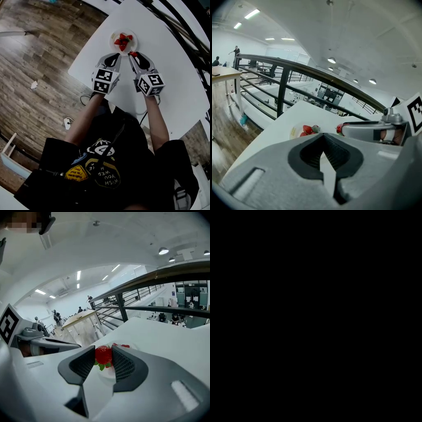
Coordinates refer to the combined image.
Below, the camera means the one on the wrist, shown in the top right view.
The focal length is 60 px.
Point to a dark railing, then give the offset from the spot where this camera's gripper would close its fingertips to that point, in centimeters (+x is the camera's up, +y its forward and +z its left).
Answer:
(295, 69), offset (36.1, 37.5, 21.5)

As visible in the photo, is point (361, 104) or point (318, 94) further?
point (318, 94)

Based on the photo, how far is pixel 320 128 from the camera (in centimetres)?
28.4

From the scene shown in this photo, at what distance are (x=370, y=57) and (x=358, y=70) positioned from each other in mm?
1902

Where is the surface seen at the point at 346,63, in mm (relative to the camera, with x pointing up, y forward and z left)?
(3463, 4175, -2353)

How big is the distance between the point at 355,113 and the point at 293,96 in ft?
16.40

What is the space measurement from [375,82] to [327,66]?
16.836 feet

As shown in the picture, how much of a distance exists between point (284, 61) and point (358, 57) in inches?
185.14

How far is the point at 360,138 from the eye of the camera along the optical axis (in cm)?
8.9

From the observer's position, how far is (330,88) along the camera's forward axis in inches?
298.70

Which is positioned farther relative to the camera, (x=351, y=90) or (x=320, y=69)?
(x=320, y=69)

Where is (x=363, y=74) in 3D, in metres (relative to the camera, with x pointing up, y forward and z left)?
(2.802, 4.440, -4.187)

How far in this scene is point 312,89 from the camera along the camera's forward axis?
779.6 centimetres

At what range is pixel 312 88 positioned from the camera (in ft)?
25.36

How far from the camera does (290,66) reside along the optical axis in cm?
48.2

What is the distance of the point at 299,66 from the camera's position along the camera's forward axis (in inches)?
18.52

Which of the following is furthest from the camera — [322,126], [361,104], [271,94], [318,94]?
[318,94]

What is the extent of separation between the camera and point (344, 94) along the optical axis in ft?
24.82
